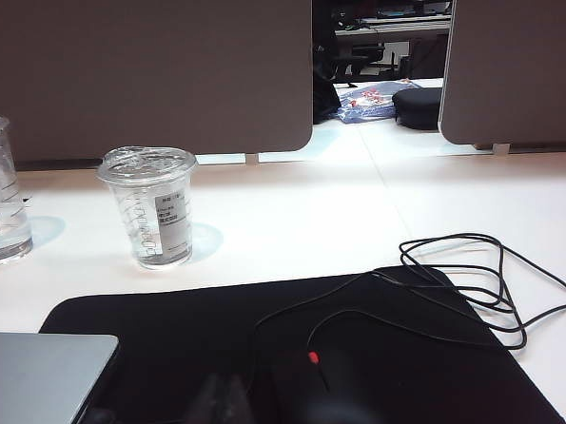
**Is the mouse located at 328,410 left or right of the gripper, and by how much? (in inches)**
1.6 to the right

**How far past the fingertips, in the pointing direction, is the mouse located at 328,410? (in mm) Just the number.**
94

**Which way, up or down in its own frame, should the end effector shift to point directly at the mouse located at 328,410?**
down

